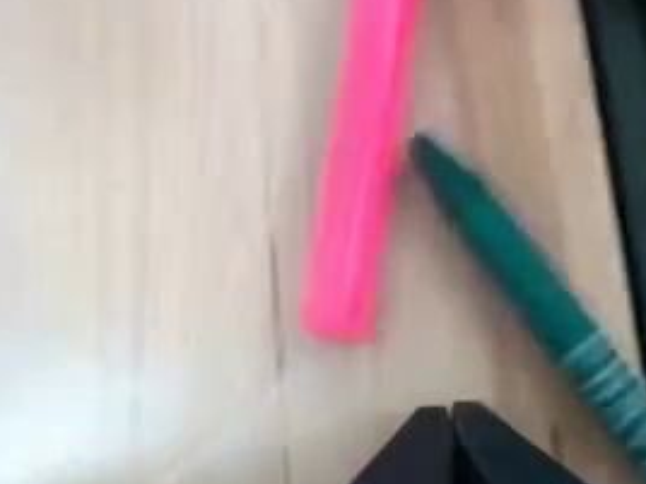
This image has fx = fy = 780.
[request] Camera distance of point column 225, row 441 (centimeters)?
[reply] 11.0
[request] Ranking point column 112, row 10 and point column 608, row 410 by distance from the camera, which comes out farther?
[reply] point column 112, row 10
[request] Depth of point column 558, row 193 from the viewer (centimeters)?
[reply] 11.5
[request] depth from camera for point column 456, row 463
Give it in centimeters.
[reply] 8.5
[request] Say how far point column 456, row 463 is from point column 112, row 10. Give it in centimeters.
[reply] 8.6
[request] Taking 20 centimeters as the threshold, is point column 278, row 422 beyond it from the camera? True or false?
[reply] false
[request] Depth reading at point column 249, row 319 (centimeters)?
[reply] 11.4
